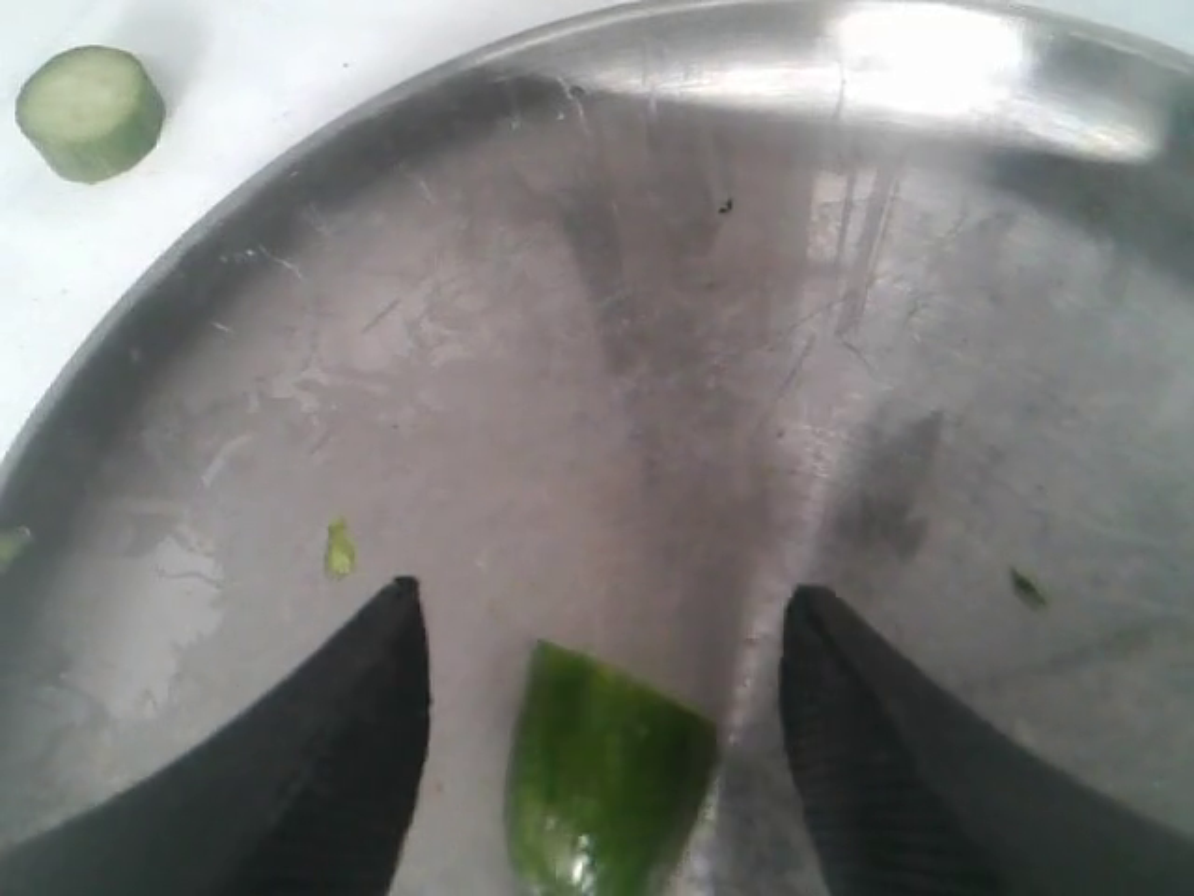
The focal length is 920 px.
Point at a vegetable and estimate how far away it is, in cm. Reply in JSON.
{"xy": [609, 777], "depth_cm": 13.0}
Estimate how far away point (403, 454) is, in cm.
16.3
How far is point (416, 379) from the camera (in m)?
0.168
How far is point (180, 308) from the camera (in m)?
0.175
